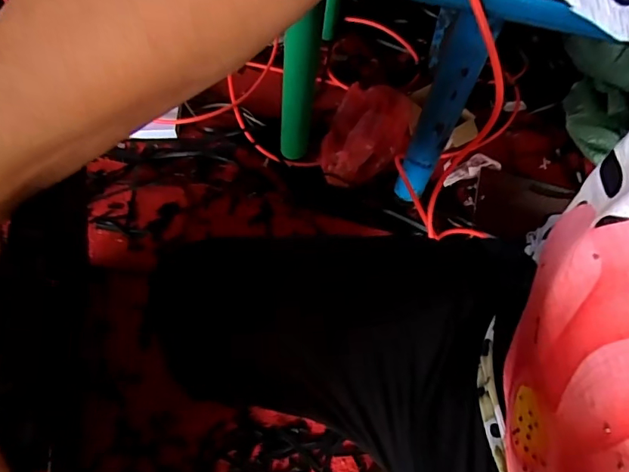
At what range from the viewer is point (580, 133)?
3.547ft

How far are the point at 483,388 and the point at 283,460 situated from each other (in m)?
0.493

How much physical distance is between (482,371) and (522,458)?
0.266ft

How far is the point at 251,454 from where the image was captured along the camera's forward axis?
68.6cm

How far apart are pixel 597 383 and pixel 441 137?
636 millimetres

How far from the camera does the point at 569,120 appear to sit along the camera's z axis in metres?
1.102

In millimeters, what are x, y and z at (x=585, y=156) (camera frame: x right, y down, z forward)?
(624, -184, 1077)

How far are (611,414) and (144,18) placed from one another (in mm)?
216

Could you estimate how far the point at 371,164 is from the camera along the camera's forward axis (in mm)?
940

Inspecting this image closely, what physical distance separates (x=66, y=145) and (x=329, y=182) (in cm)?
79.7

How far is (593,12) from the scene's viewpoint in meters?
0.175

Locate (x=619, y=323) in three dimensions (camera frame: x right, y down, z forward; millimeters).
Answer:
(113, 32, 174)

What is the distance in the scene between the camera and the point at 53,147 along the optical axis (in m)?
0.158

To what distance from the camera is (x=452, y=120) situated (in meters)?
0.742

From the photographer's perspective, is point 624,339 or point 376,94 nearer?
point 624,339

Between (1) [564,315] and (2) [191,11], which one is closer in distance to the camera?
(2) [191,11]

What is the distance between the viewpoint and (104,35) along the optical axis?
14.2 cm

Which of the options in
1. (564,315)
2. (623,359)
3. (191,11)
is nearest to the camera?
(191,11)

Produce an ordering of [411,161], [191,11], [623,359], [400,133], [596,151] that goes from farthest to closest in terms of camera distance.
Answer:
1. [596,151]
2. [400,133]
3. [411,161]
4. [623,359]
5. [191,11]

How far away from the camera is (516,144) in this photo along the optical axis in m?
1.073

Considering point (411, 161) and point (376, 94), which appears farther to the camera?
point (376, 94)

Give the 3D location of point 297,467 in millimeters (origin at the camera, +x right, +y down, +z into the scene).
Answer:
(-27, 354, 686)

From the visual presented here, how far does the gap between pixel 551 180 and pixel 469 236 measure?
275mm
